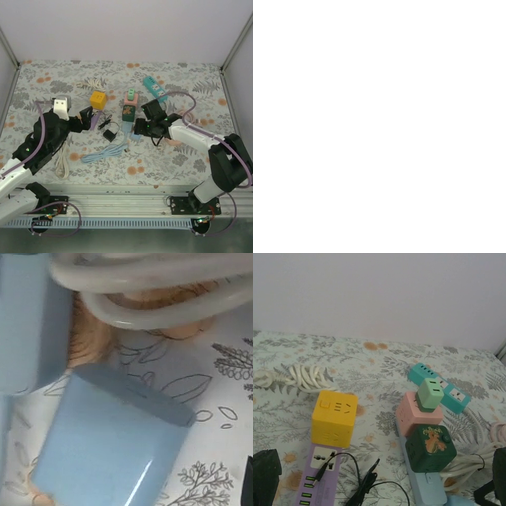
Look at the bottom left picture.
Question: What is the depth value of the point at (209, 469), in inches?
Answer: Depth: 6.1 in.

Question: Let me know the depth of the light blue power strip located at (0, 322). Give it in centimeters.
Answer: Approximately 14.1 cm.

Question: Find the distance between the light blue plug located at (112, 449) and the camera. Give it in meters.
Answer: 0.136 m or so.

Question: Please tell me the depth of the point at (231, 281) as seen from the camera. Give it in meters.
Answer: Somewhere near 0.130 m.

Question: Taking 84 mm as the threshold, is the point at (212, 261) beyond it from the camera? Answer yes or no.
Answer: yes

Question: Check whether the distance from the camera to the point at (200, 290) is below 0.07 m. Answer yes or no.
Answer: no

